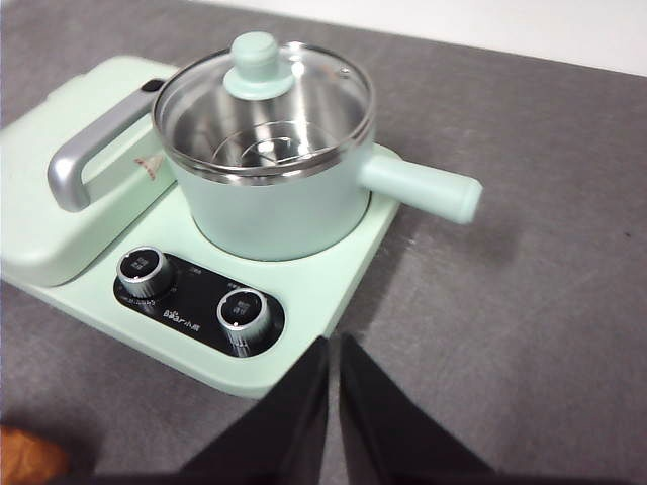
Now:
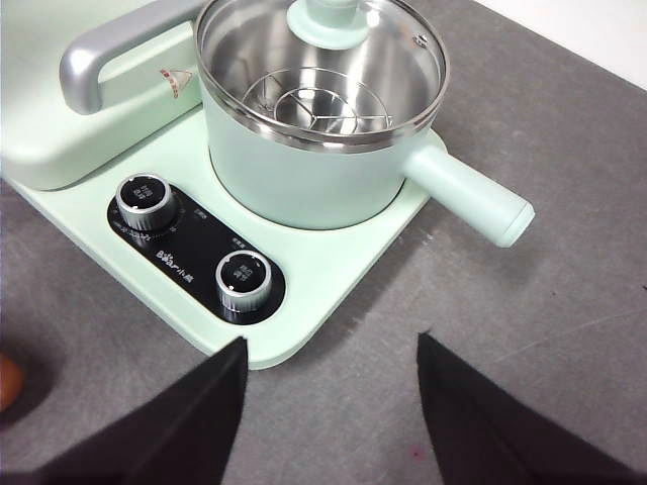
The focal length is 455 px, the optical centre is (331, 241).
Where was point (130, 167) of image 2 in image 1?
[126, 246]
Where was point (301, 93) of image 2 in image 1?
[261, 147]
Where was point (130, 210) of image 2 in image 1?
[132, 281]
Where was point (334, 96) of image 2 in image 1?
[289, 141]
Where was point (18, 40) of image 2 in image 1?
[9, 167]
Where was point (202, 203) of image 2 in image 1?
[195, 261]
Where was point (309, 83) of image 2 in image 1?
[265, 136]
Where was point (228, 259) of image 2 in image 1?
[226, 300]
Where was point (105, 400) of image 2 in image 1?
[147, 462]
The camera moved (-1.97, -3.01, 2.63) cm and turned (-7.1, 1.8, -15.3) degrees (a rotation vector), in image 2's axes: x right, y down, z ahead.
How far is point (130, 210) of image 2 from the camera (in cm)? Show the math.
Match in image 1: (132, 281)
Lens distortion: small
Corrected for the turn = (132, 281) rotated by (7.1, -1.8, 15.3) degrees = (118, 169)
Disparity in y = 169 - 210 = -41 px
Pixels from centre = 169 - 241 = -72 px
Depth = (focal length · move down - pixels from centre · move ahead) / disparity = (455 · (-3.01) - (-72) · 2.63) / (-41) = (-1369.55 - (-189.36)) / (-41) = -1180.19 / (-41) = 28.8 cm
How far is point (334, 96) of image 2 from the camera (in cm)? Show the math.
Match in image 1: (289, 141)
Lens distortion: small
Corrected for the turn = (289, 141) rotated by (7.1, -1.8, 15.3) degrees = (310, 70)
Disparity in y = 70 - 96 = -26 px
Pixels from centre = 70 - 241 = -171 px
Depth = (focal length · move down - pixels from centre · move ahead) / disparity = (455 · (-3.01) - (-171) · 2.63) / (-26) = (-1369.55 - (-449.73)) / (-26) = -919.82 / (-26) = 35.4 cm
